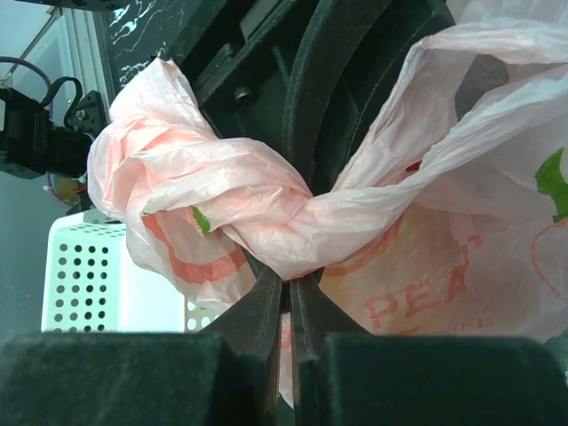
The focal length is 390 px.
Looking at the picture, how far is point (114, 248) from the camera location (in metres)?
0.46

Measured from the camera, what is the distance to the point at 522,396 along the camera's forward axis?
31mm

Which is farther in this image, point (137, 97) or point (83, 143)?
point (83, 143)

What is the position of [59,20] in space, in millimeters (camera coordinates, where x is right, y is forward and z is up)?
(-377, 649, 322)

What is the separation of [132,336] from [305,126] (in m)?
0.10

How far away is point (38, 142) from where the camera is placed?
1.433 feet

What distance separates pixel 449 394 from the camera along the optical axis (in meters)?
0.03

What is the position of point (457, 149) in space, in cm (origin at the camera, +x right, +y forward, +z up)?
(4.8, 10.6, 1.8)

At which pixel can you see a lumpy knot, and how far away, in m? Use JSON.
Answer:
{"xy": [269, 209], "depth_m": 0.118}

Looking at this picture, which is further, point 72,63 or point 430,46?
point 72,63

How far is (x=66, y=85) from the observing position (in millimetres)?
602

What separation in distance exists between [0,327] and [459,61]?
0.76 m

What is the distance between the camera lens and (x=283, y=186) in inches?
4.76

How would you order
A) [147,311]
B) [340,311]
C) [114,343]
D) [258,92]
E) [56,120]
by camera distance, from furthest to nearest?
[56,120]
[147,311]
[258,92]
[340,311]
[114,343]

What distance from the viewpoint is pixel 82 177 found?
0.51 meters

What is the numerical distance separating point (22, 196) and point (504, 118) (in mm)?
724

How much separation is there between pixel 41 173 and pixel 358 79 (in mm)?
454

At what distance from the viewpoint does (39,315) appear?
1.848 ft
